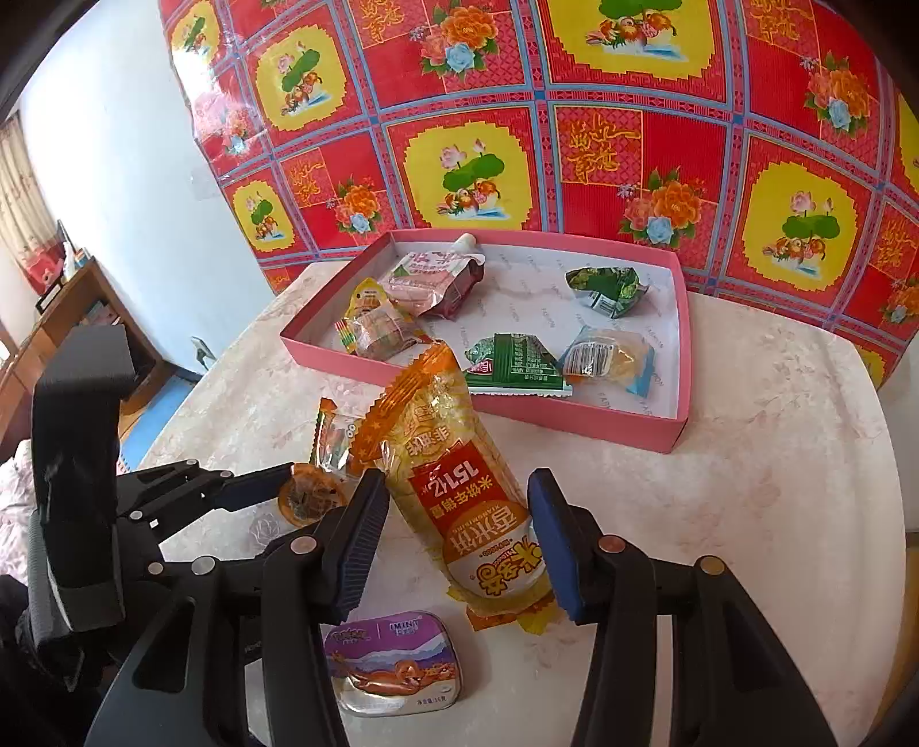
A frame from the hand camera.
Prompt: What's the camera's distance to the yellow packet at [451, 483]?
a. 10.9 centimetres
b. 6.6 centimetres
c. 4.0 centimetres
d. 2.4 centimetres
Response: a.

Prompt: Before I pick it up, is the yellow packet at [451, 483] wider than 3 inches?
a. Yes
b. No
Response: b.

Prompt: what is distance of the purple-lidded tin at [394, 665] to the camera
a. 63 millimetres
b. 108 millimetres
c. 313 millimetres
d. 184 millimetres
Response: b.

